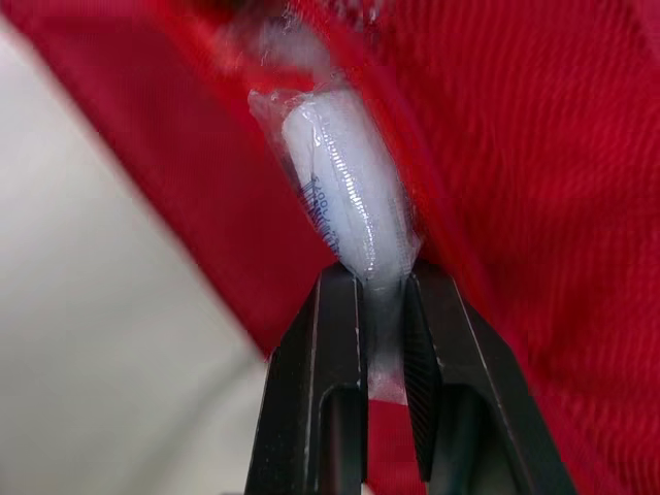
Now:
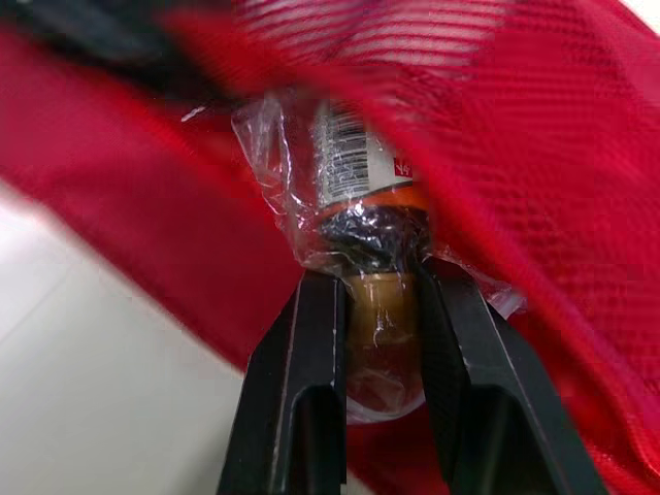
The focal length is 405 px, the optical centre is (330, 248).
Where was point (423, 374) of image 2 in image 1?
on the gripper
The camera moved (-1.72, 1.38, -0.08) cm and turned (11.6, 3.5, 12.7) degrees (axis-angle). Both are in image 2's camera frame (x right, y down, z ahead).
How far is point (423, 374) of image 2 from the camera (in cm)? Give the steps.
In image 1: it moves with the camera, so can't triangulate
Depth by eye: about 8.0 cm
